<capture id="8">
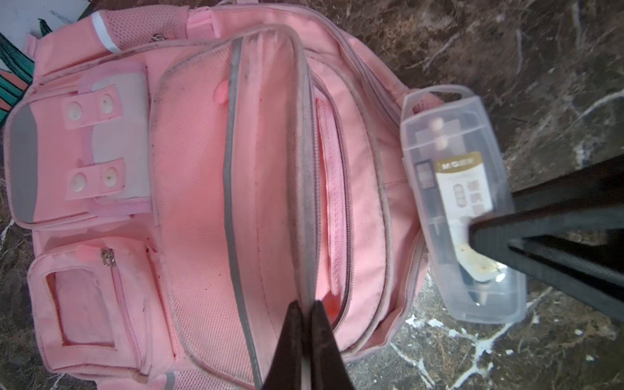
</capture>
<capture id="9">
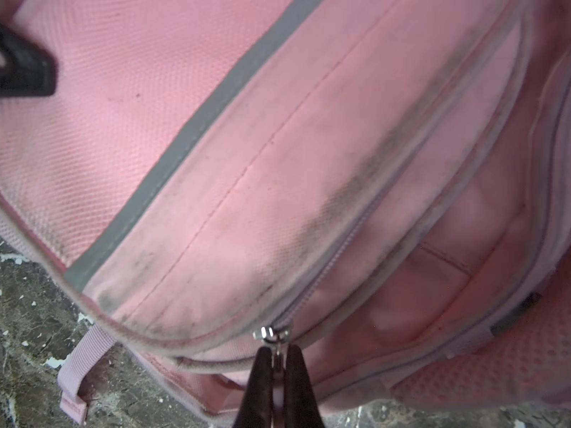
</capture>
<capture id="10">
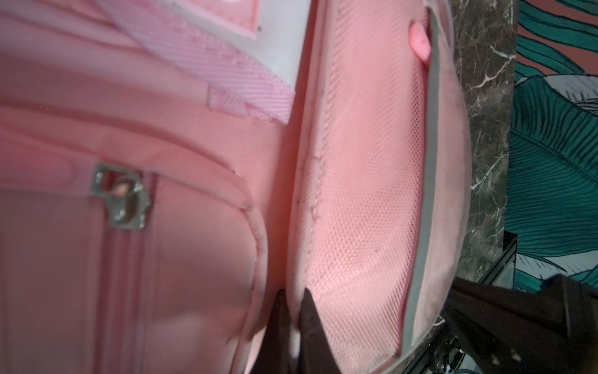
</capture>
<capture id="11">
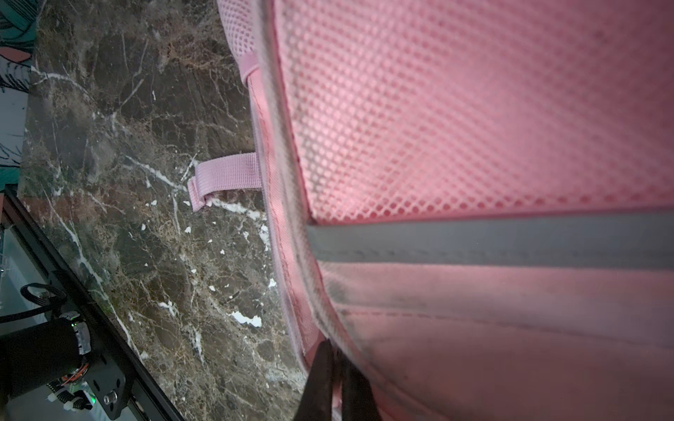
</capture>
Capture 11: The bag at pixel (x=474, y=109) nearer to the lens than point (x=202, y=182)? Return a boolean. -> true
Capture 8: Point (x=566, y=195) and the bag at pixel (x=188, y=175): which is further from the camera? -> the bag at pixel (x=188, y=175)
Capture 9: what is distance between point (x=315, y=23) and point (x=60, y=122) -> 9.7 cm
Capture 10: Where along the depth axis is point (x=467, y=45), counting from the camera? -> 31.1 cm
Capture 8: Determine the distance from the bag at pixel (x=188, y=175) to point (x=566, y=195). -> 23.8 cm
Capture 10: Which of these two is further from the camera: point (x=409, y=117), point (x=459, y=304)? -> point (x=459, y=304)
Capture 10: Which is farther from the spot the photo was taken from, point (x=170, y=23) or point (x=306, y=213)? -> point (x=306, y=213)
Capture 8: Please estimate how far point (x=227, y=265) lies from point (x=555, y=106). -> 34.0 cm
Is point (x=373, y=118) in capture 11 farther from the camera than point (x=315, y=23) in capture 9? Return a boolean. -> false
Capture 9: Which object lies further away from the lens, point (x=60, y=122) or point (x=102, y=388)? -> point (x=102, y=388)
